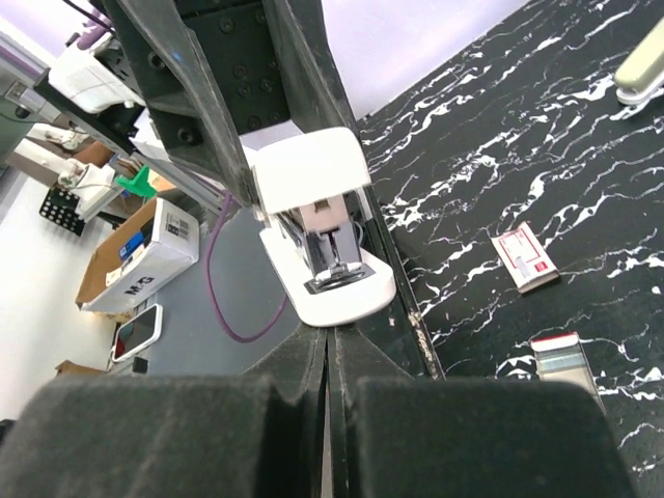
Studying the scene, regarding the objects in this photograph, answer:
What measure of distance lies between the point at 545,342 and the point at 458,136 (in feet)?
1.031

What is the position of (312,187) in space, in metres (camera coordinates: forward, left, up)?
(0.115, 0.006, 0.019)

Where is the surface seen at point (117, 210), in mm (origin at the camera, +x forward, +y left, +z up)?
(1616, 858, 172)

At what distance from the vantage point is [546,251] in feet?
1.332

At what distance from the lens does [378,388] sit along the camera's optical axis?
3.3 cm

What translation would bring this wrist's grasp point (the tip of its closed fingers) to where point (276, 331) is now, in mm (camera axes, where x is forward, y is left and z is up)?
(435, 79, -92)

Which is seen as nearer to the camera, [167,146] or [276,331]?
[167,146]

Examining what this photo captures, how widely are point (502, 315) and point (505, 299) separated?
0.018m

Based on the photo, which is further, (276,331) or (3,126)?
(3,126)

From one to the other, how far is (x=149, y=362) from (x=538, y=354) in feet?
2.161

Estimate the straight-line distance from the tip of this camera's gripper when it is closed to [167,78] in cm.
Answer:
11.1

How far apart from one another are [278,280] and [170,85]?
1.601 feet

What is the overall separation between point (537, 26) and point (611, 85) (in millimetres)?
176

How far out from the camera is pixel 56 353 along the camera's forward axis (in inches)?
85.47

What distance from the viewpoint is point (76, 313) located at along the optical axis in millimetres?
2358

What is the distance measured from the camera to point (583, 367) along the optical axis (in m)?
0.335

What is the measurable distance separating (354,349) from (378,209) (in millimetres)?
502

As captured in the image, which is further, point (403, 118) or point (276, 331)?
point (403, 118)

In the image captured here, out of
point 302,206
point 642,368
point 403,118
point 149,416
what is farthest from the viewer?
point 403,118

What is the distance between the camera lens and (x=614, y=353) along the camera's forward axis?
330 mm

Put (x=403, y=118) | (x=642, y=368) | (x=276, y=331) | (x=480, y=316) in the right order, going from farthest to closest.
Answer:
(x=403, y=118)
(x=276, y=331)
(x=480, y=316)
(x=642, y=368)

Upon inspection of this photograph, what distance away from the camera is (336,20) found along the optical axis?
0.638 m

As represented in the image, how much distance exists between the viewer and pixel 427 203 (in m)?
0.530

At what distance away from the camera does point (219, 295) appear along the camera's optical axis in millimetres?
719

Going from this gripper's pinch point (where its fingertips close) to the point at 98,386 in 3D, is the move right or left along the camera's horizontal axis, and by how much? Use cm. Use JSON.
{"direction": "left", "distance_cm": 1.8}

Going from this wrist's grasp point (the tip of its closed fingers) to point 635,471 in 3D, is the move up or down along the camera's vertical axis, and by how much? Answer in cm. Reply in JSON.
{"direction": "down", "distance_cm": 13.7}

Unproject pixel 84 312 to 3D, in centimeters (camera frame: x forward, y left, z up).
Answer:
(240.1, 147.6, -35.5)
